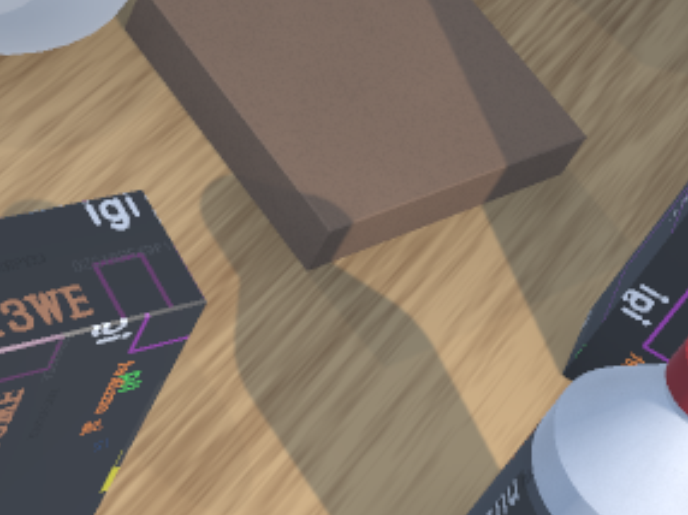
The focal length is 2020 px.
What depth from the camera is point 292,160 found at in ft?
2.589

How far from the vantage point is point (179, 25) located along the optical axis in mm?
813

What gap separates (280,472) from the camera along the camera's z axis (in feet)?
2.387

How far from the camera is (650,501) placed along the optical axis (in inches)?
24.07

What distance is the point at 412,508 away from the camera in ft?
2.426

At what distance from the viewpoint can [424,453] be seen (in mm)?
758
